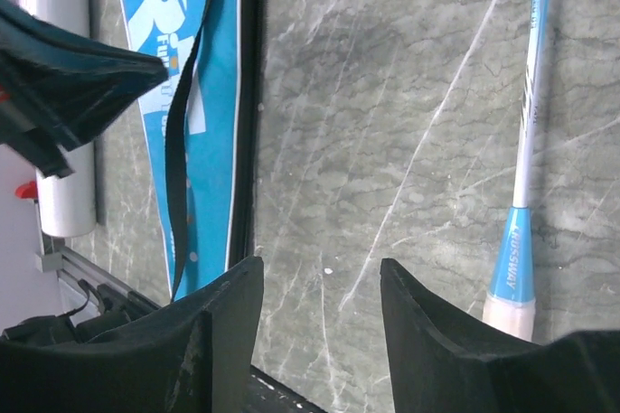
Does forward motion of 10 centimeters put the gripper's fingertips on the far side of the point level with the black strap at x=177, y=110? Write 1 for yes and 0 for no.
0

To bring the bag at x=199, y=33 over to the black strap at x=177, y=110, does the robot need to move it down or up in the image?
Down.

Is the black strap at x=177, y=110 on the left-hand side of the gripper? Write 1 for yes and 0 for no.
1

Hey, if I nudge the gripper 50 centimeters forward, are the fingertips going to end up short of the bag at x=199, y=33? Write 1 for yes and 0 for no.
0

Without touching the camera, which way should the bag at x=199, y=33 be moved sideways so that it's centred horizontally in the frame?
Right.

